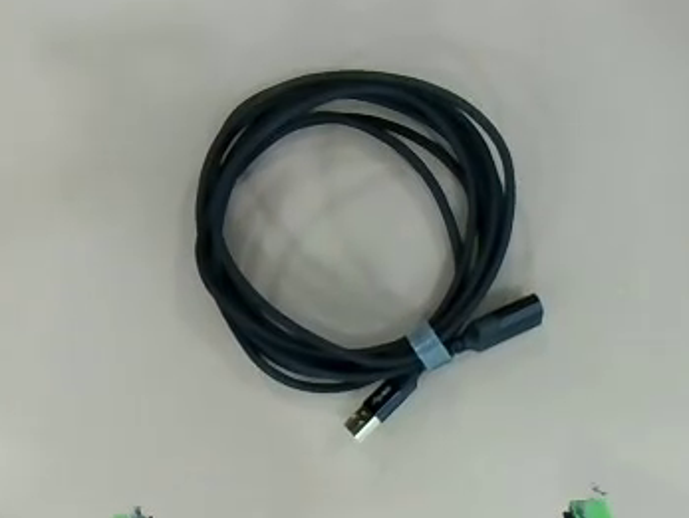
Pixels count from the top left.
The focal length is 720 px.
<question>Work out how far point x=197, y=439 is from the camera's viewpoint. In cm, please. Round it.</question>
<answer>31</answer>
<question>Give me the direct distance from point x=471, y=133 to point x=20, y=88. In cm, please. Round it.</question>
<answer>21</answer>
<question>the camera and point x=481, y=266 less than 70 cm apart? Reply YES or NO.</question>
<answer>YES</answer>
<question>How far does point x=36, y=50 lie from the point of view of this shot (cm)? Round it.</question>
<answer>32</answer>
<question>What's the z-distance of point x=20, y=88 from the camera (cm)? Round it.</question>
<answer>32</answer>
<question>Could you tell me how far apart point x=425, y=397 and point x=36, y=50 really are (cm)? Round it.</question>
<answer>25</answer>
<question>Is the camera more than 20 cm away from point x=425, y=397? Reply YES or NO.</question>
<answer>YES</answer>
